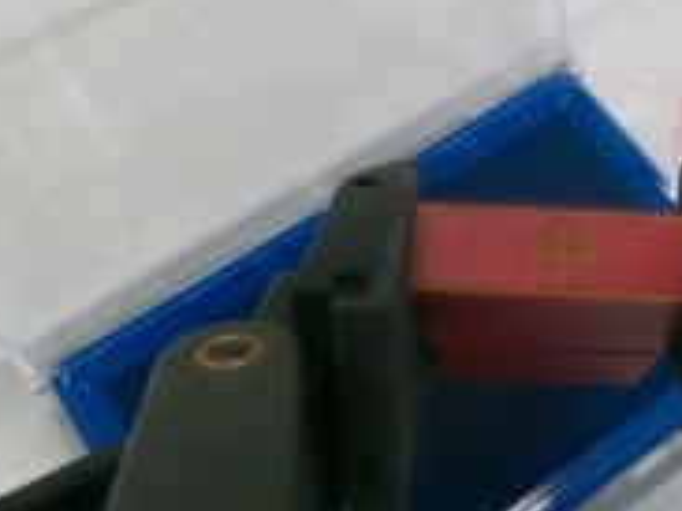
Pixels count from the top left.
[request] Seen from the camera, which is farther off, the spot at pixel (579, 326) or the spot at pixel (281, 20)?
[reply] The spot at pixel (281, 20).
[request] From the camera, how far is the spot at pixel (359, 139) (cm)?
[reply] 20.8 centimeters.
[request] Is the spot at pixel (545, 151) more distant from the camera than 26 centimeters? True or false?
[reply] False.
